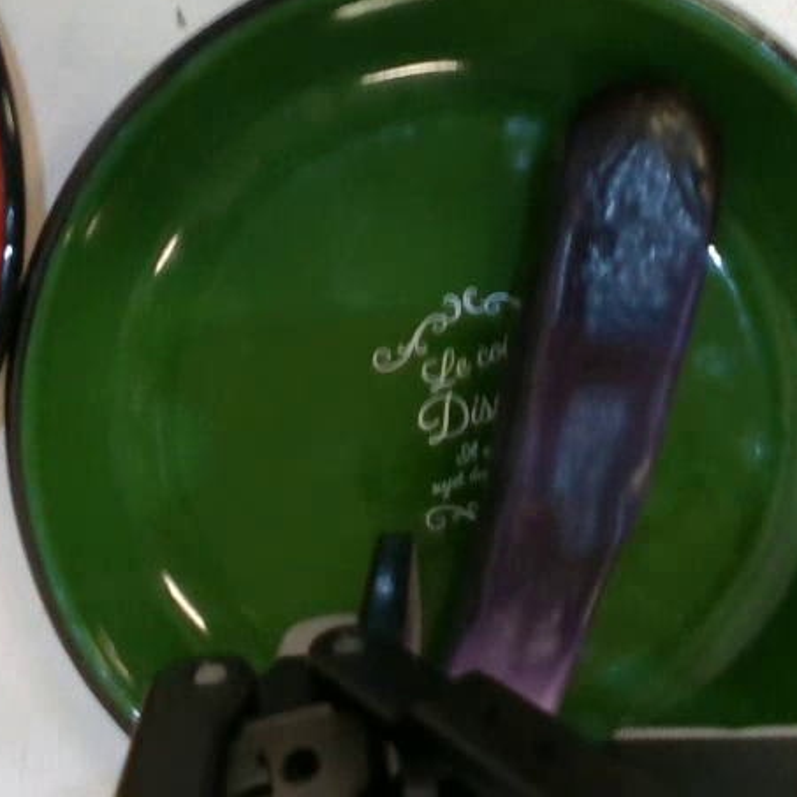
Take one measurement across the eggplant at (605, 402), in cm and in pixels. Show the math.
Physical size ~ 3.6 cm
Endpoints: (520, 382), (667, 417)
Size in the image = sqrt((667 - 520)**2 + (417 - 382)**2) = 151 px
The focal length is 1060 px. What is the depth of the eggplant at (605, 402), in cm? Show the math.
Depth = focal length * physical size / size in the image = 1060 * 3.6 / 151 = 25.3 cm
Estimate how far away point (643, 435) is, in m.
0.253
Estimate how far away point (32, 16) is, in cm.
27.8
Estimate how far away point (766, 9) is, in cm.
28.2
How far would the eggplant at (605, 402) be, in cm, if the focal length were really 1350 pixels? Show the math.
Depth = focal length * physical size / size in the image = 1350 * 3.6 / 151 = 32.2 cm
